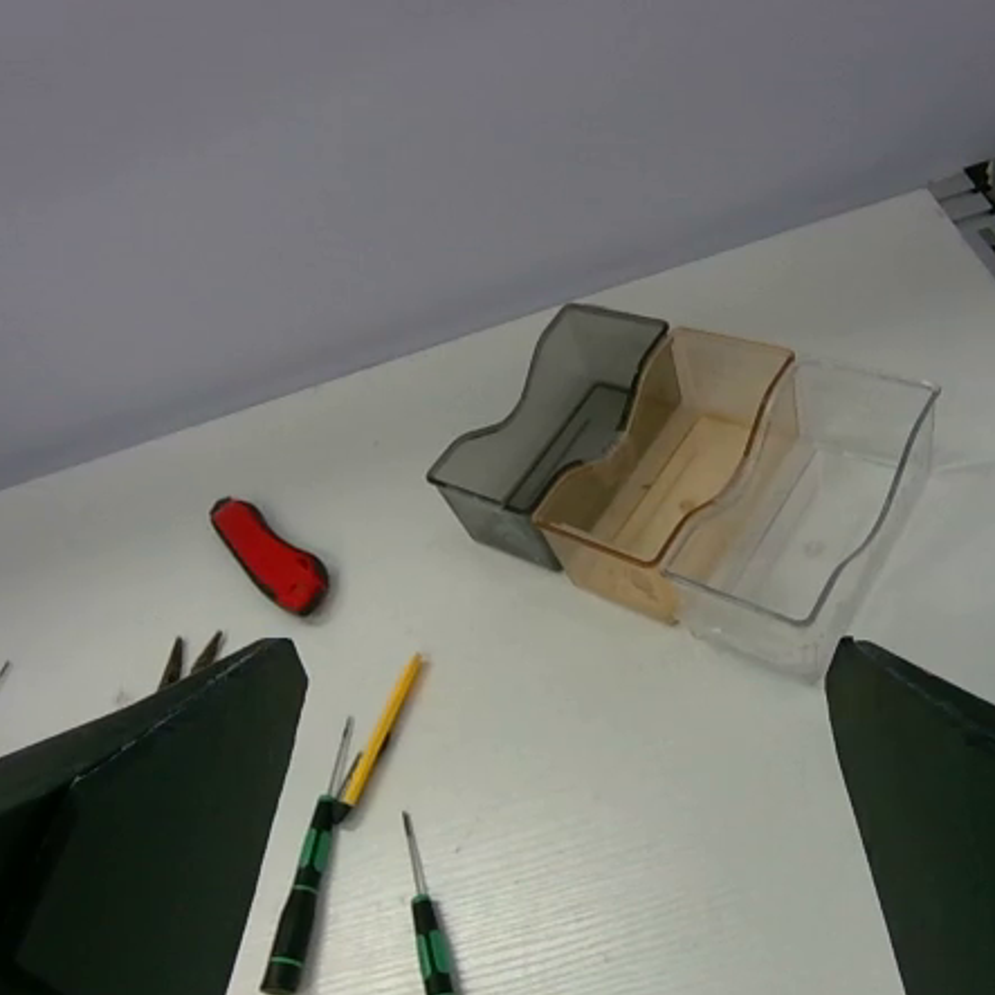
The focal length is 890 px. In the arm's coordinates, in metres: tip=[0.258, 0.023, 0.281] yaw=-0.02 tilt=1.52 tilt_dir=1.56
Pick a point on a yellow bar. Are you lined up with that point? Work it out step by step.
Yellow bar: at (414, 668)
Where the gripper would land if lowered vertically: (764, 992)
Offset right in the image ≈ -0.174 m
Offset up in the image ≈ 0.180 m
Image right, in the arm's axes = (cos(yaw), sin(yaw)) = (cos(-0.02), sin(-0.02)) = (1.000, -0.020)
Image up, in the arm's axes = (-sin(yaw), cos(yaw)) = (0.020, 1.000)
Move = offset right × image right + offset up × image up = -0.174 × (1.000, -0.020) + 0.180 × (0.020, 1.000) = (-0.170, 0.183) m
Goal = tip + move = (0.258, 0.023) + (-0.170, 0.183) = (0.088, 0.206) m
Length of the move = √((-0.170)² + 0.183²) = 0.250 m
Lined up (within 0.02 m)? 0.250 ≥ 0.02, so no
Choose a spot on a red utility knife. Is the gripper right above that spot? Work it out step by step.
Red utility knife: at (288, 573)
Where the gripper would land if lowered vertically: (764, 992)
Offset right in the image ≈ -0.263 m
Offset up in the image ≈ 0.254 m
Image right, in the arm's axes = (cos(yaw), sin(yaw)) = (cos(-0.02), sin(-0.02)) = (1.000, -0.020)
Image up, in the arm's axes = (-sin(yaw), cos(yaw)) = (0.020, 1.000)
Move = offset right × image right + offset up × image up = -0.263 × (1.000, -0.020) + 0.254 × (0.020, 1.000) = (-0.258, 0.259) m
Goal = tip + move = (0.258, 0.023) + (-0.258, 0.259) = (0.000, 0.282) m
Length of the move = √((-0.258)² + 0.259²) = 0.366 m
Lined up (within 0.02 m)? 0.366 ≥ 0.02, so no
